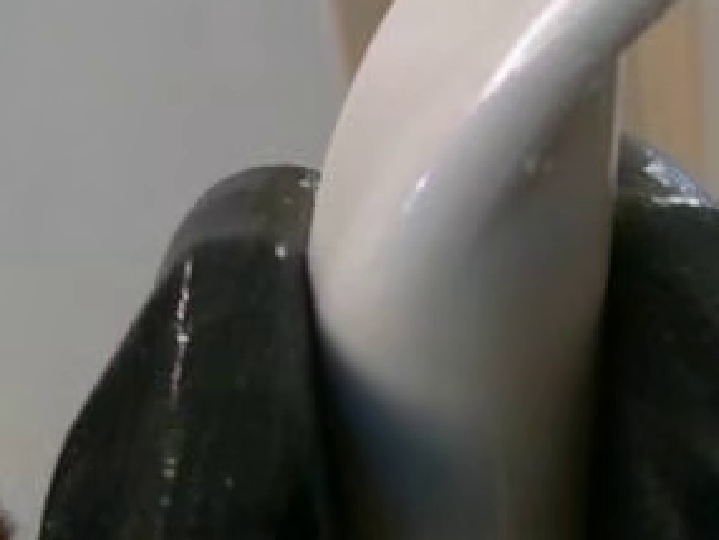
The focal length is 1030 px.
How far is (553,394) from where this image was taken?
0.065 metres

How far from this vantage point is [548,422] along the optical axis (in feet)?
0.219

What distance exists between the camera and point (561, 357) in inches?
2.52

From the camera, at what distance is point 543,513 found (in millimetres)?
73

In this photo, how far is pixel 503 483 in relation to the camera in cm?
7.0

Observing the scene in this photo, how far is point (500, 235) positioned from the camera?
58 millimetres

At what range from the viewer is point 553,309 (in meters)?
0.062
